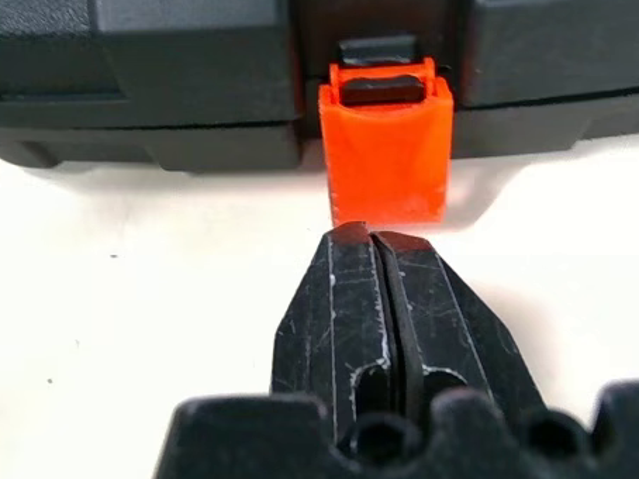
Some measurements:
[request] I want to know how far the small orange latch located at column 383, row 155 is from the camera. (Unit: cm)
[reply] 11.9 centimeters
[request] Find the depth of point column 370, row 23. (Unit: cm)
[reply] 11.8 centimeters
[request] which is nearer, point column 6, row 382 or point column 196, row 19
[reply] point column 196, row 19
[request] Point column 521, row 102 — depth (cm)?
[reply] 12.6 centimeters
[request] If you stretched a string from point column 625, row 71 straight to the small orange latch located at column 383, row 155, how long would it be (cm)?
[reply] 5.7 centimeters
